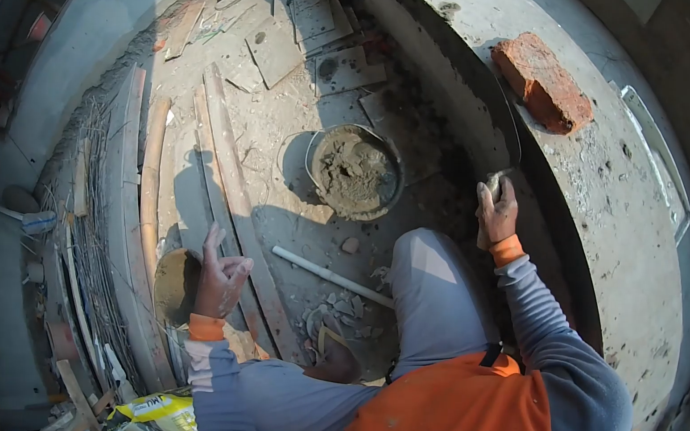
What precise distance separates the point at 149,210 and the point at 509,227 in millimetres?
1270

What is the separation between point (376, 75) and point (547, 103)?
25.81 inches

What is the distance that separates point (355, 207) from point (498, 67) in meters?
0.460

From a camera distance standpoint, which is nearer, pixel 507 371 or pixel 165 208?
pixel 507 371

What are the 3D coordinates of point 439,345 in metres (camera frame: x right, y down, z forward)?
(0.176, 0.241, 0.446)

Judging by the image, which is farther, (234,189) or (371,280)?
(234,189)

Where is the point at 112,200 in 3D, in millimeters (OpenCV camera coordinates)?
(-1117, -61, 968)

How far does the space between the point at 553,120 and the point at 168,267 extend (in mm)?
1013

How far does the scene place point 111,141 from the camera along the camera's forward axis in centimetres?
103.2

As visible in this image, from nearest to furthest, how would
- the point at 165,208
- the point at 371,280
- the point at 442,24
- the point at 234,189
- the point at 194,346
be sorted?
1. the point at 194,346
2. the point at 442,24
3. the point at 371,280
4. the point at 234,189
5. the point at 165,208

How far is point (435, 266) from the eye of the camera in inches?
19.94

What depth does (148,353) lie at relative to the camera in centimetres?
76.8

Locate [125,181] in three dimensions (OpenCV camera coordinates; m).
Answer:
(-0.960, -0.140, 0.913)

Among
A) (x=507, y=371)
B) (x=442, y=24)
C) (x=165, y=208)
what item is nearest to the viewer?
(x=507, y=371)

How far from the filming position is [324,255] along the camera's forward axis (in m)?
0.839

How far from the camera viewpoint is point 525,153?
40.1cm

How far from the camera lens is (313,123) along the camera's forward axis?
0.914m

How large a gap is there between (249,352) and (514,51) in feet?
3.433

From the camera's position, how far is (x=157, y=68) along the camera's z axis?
53.58 inches

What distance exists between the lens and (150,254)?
0.951m

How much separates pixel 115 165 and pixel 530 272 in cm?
158.7

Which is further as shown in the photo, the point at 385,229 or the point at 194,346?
the point at 385,229

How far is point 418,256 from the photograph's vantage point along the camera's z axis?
53.3 centimetres
